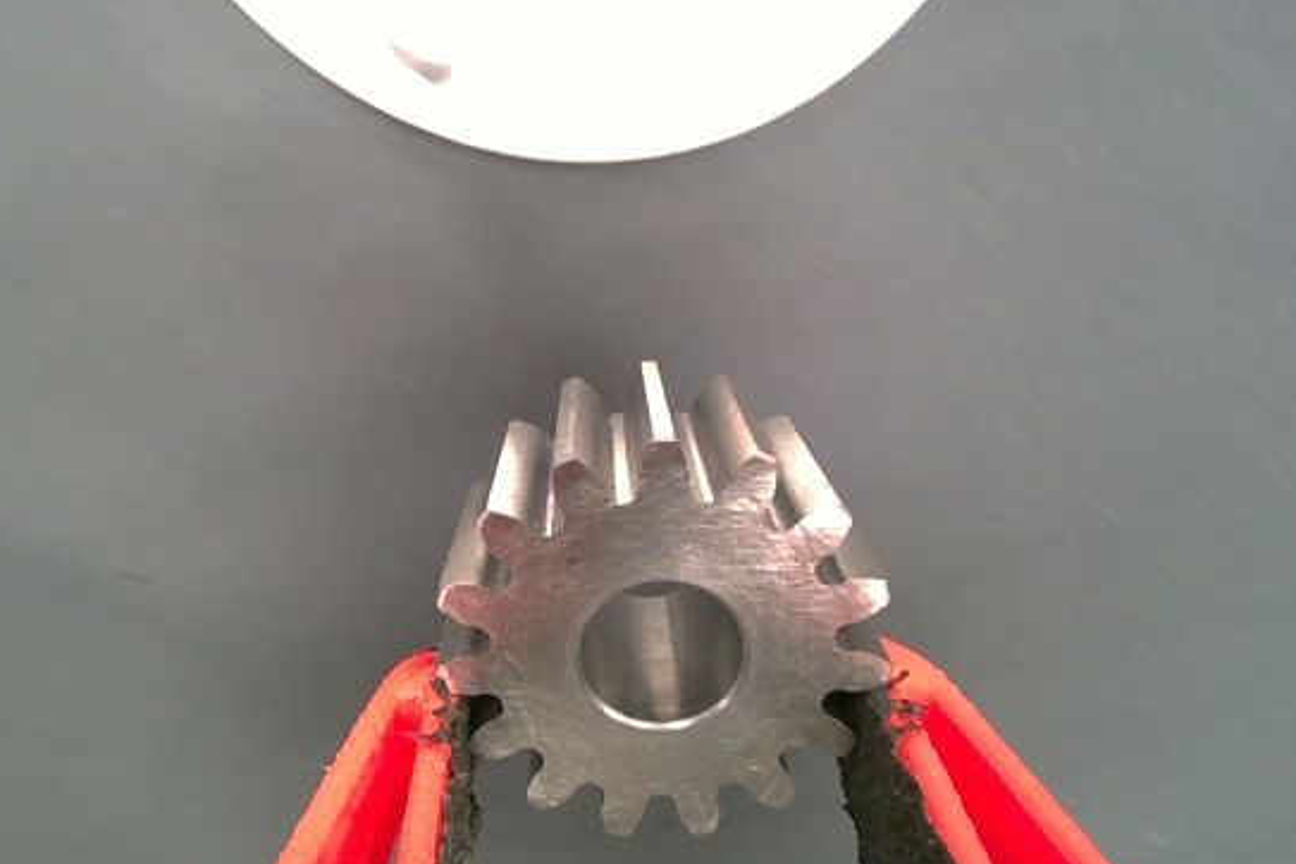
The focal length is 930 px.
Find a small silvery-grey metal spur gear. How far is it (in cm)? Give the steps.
Location: (657, 576)
Edges: (481, 693), (841, 507)
Apparent span = sqrt((841 - 481)^2 + (693 - 507)^2) = 405 px
Real span ≈ 3.6 cm
Depth = focal length * real span / apparent span = 930 * 3.6 / 405 = 8.3 cm
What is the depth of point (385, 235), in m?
0.157
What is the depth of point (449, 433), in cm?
16.8
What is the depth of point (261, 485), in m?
0.170
